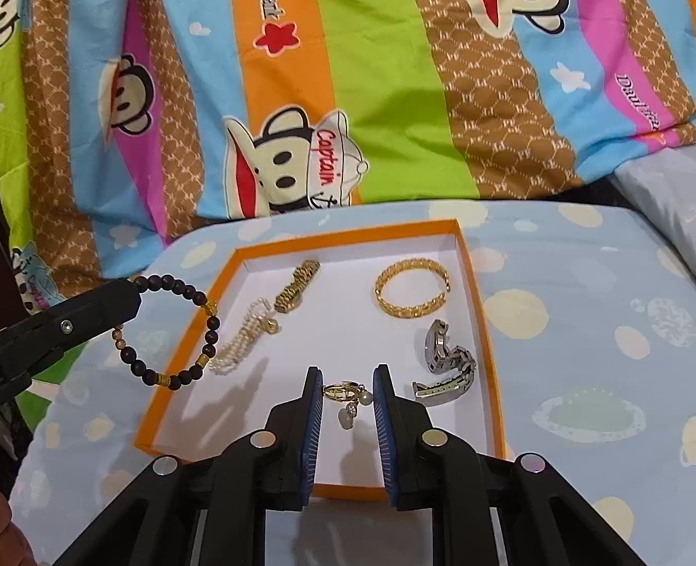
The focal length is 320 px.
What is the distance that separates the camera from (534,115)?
336 millimetres

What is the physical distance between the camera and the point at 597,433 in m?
0.123

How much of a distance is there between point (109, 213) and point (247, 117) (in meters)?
0.330

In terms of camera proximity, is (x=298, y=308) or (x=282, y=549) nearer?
(x=282, y=549)

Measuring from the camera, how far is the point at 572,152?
0.947 feet

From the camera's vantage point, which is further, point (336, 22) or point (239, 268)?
point (336, 22)

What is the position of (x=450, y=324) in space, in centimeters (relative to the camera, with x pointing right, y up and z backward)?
(7.0, -2.8, -21.1)

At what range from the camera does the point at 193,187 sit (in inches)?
19.11

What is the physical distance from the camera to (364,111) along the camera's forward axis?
39.5 centimetres

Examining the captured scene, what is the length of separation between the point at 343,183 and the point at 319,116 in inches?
4.19

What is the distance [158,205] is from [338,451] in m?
0.562

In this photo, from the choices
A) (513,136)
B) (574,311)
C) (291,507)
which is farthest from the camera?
(513,136)

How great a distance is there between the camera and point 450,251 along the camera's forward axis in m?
0.263

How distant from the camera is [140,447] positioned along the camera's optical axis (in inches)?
5.94

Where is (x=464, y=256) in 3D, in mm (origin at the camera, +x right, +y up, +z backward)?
(86, 20, -228)

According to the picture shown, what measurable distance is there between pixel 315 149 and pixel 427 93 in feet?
0.575

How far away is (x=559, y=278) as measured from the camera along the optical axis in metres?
0.216

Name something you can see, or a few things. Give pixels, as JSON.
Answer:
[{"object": "tray", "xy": [456, 239]}]
